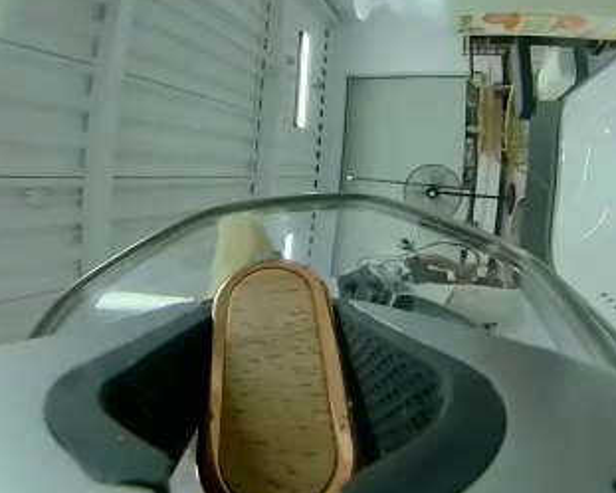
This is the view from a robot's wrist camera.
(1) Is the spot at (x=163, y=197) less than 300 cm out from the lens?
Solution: Yes
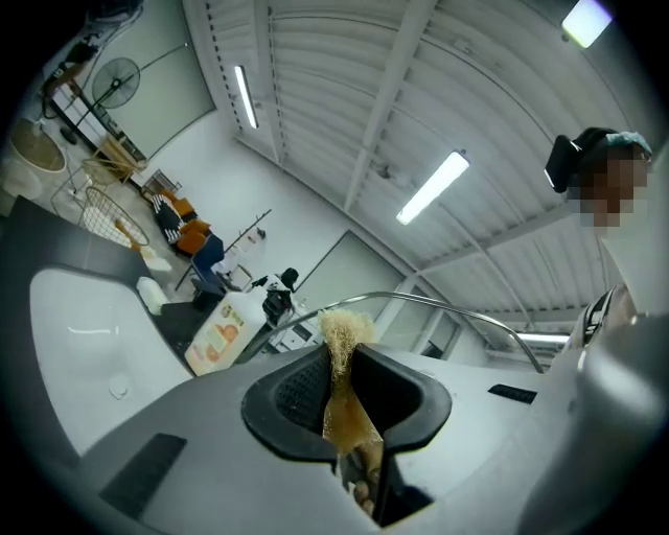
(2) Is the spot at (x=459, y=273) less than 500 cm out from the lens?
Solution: Yes
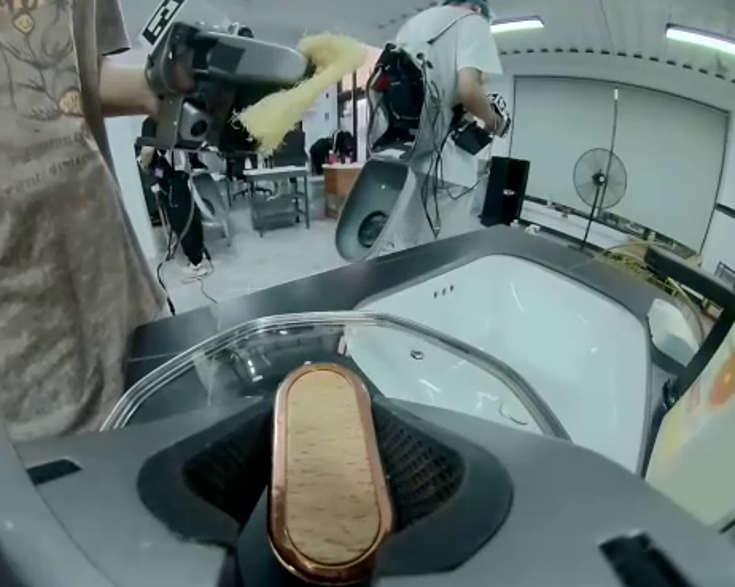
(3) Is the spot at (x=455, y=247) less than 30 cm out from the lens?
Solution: No
